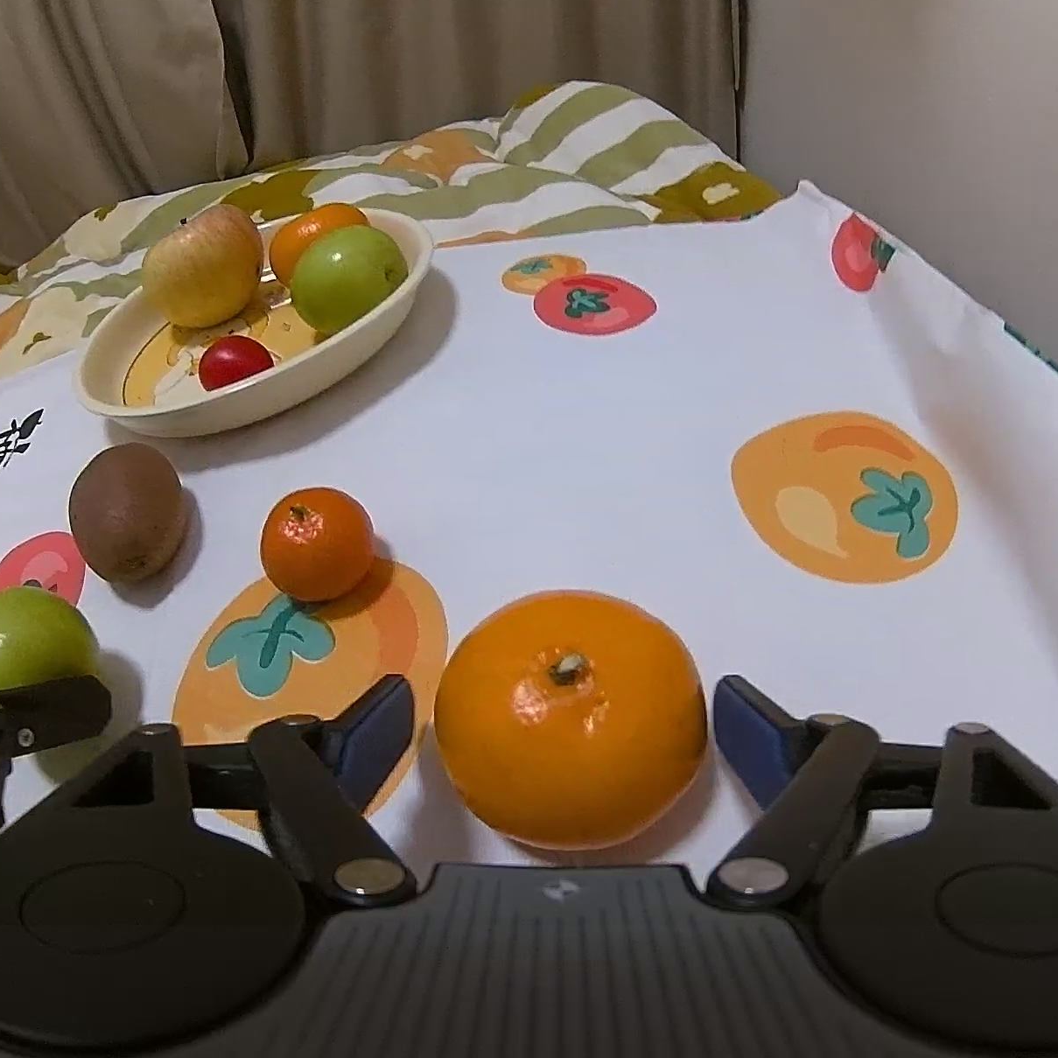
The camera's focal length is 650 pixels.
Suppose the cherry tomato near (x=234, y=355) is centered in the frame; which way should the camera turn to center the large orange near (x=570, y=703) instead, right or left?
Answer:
Right
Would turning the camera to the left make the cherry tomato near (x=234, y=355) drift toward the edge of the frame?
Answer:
No
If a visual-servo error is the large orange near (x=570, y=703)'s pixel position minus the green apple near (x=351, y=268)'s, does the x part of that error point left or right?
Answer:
Right
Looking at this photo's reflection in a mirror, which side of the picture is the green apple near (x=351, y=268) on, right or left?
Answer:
Right
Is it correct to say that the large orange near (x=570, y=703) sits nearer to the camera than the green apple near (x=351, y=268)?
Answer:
Yes
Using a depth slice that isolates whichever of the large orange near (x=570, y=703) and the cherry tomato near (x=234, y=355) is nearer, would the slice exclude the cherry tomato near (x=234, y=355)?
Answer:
Yes
